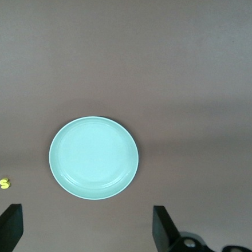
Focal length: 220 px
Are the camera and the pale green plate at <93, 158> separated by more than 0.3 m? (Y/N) Y
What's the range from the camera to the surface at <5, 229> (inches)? 4.6 in
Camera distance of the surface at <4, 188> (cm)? 51.5 cm
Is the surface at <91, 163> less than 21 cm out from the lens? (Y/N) N
